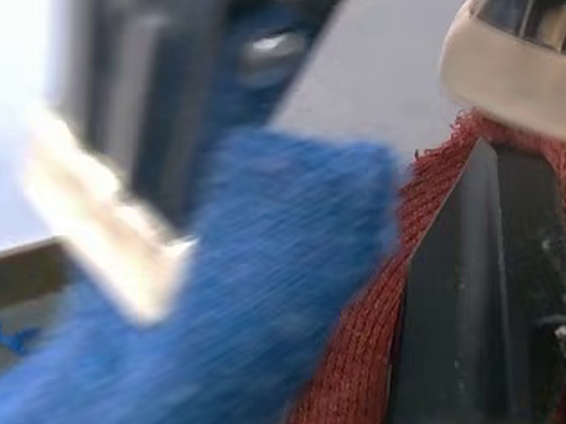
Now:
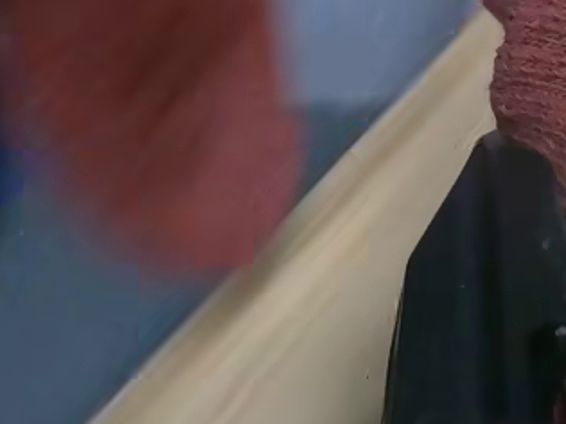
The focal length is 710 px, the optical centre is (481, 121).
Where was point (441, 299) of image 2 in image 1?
on the gripper
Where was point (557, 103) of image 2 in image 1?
moved
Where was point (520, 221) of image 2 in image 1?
on the gripper
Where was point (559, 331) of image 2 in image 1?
on the gripper
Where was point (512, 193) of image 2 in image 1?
on the gripper
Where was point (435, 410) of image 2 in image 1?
on the gripper
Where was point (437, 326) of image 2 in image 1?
on the gripper
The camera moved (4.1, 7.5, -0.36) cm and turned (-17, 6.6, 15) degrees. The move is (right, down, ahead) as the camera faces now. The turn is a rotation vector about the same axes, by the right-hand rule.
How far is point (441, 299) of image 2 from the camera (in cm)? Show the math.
In image 1: it moves with the camera, so can't triangulate
Estimated depth ≈ 6.5 cm
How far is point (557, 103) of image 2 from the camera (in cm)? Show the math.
In image 1: it moved, so can't triangulate
Estimated depth ≈ 8.1 cm
